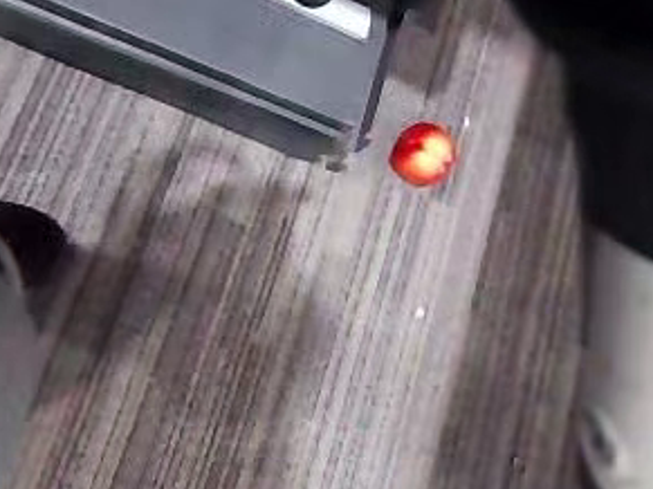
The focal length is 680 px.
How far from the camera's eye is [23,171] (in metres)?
0.56

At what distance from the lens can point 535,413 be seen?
675mm

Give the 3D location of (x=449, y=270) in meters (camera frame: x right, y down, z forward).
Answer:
(0.121, 0.025, 0.659)

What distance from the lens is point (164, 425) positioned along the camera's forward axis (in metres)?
0.58

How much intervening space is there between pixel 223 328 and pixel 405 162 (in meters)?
0.21

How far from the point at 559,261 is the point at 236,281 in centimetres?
33.2

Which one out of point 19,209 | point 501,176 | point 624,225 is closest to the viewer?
point 624,225

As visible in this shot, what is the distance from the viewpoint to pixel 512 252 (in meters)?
0.68

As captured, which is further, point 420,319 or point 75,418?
point 420,319

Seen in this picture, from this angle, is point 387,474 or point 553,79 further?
point 553,79

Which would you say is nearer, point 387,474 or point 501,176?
point 387,474

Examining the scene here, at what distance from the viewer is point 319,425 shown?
0.61 metres

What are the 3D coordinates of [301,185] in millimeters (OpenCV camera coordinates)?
(-20, -54, 619)

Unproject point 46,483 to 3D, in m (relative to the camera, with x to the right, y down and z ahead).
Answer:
(-0.204, 0.174, 0.558)

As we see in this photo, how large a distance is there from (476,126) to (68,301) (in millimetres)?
403

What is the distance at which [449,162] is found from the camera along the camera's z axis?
2.013ft

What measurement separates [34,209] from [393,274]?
0.31 m

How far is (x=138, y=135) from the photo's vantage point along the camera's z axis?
58.1 cm

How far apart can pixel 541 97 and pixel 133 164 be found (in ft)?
1.37

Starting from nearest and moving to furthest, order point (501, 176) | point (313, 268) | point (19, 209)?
point (19, 209), point (313, 268), point (501, 176)

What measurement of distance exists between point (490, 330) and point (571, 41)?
624mm

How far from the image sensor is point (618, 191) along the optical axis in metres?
0.08

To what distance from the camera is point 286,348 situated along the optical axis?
0.61 metres
